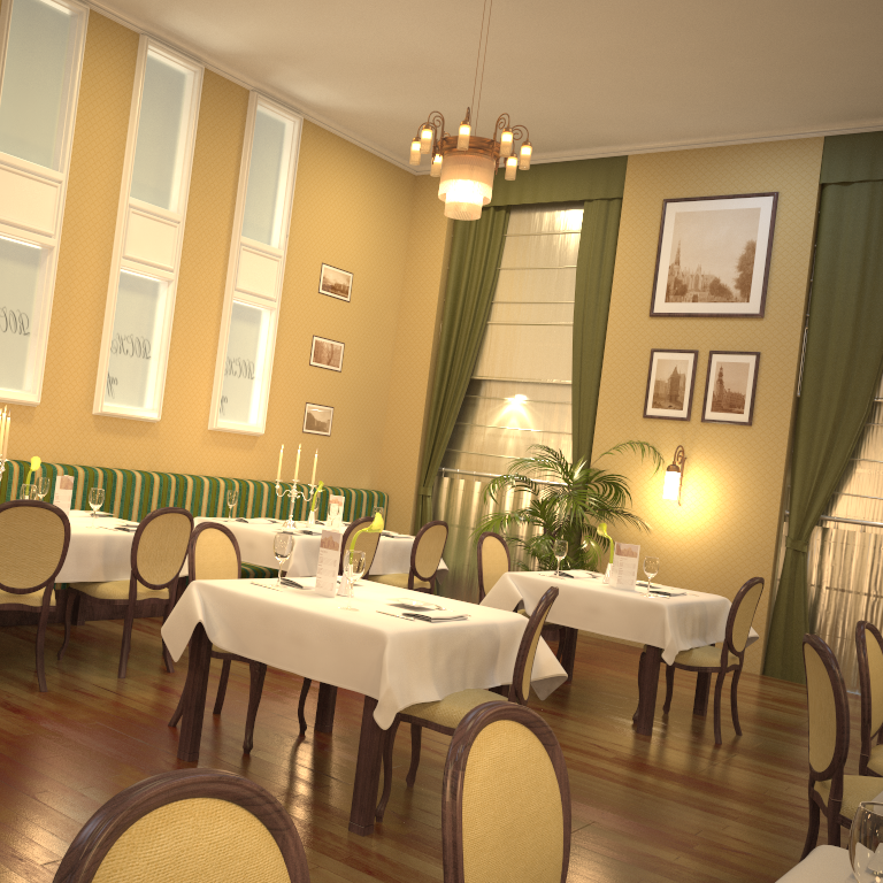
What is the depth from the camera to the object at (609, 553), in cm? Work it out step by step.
Edges: (602, 522), (609, 585)
Actual span parallel to the image plane ≈ 40.0 cm
Span in the image = √((609 − 602)² + (585 − 522)²) = 63 px
Focal length ≈ 1020 px
Depth = focal length × actual span ÷ span in the image = 1020 × 40.0 ÷ 63 = 647.6 cm
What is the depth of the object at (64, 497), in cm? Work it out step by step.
Edges: (71, 476), (66, 515)
Actual span parallel to the image plane ≈ 23.7 cm
Span in the image = √((71 − 66)² + (515 − 476)²) = 39 px
Depth = focal length × actual span ÷ span in the image = 1020 × 23.7 ÷ 39 = 619.8 cm
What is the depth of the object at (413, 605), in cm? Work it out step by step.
Edges: (390, 603), (437, 607)
Actual span parallel to the image plane ≈ 20.0 cm
Span in the image = √((437 − 390)² + (607 − 603)²) = 47 px
Depth = focal length × actual span ÷ span in the image = 1020 × 20.0 ÷ 47 = 434.0 cm
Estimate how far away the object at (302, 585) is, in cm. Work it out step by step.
Edges: (280, 583), (339, 587)
Actual span parallel to the image plane ≈ 26.3 cm
Span in the image = √((339 − 280)² + (587 − 583)²) = 59 px
Depth = focal length × actual span ÷ span in the image = 1020 × 26.3 ÷ 59 = 454.7 cm
